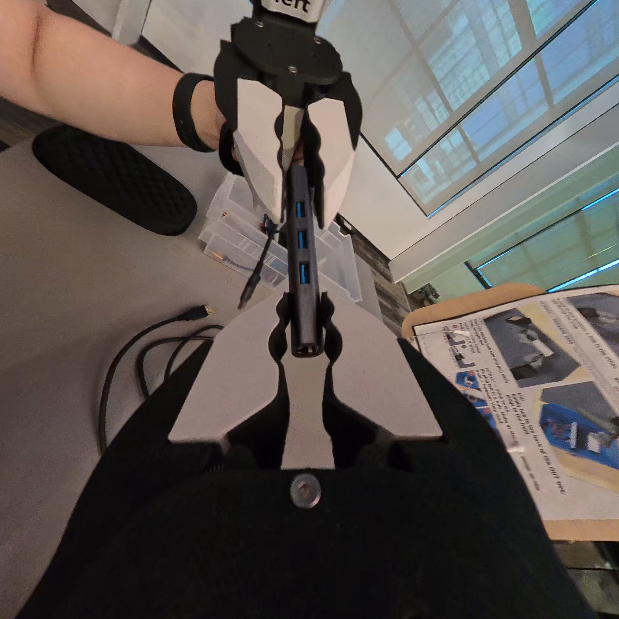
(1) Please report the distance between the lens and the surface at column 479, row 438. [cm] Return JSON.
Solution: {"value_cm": 6.3}
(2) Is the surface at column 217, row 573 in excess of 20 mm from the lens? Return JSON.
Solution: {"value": true}
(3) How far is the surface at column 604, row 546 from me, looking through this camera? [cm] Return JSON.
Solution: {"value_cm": 269.9}
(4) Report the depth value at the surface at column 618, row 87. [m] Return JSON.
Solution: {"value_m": 2.310}
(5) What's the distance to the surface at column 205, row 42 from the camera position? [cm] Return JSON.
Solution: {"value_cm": 201.4}
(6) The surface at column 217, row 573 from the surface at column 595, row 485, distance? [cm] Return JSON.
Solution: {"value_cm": 44.2}
